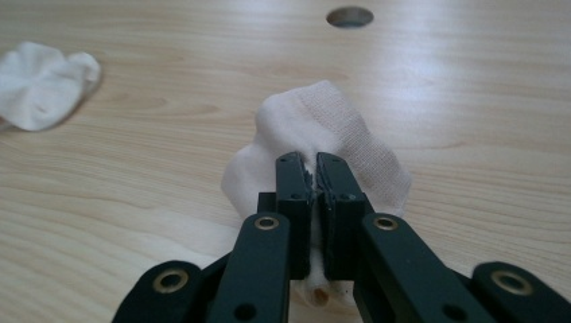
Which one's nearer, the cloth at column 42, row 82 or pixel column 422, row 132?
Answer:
pixel column 422, row 132
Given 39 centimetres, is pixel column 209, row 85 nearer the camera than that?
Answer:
yes
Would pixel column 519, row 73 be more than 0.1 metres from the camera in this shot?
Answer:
yes
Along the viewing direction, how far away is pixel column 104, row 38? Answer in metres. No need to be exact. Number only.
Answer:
0.34
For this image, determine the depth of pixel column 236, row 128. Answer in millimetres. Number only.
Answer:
222
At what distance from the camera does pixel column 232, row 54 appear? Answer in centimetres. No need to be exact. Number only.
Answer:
29
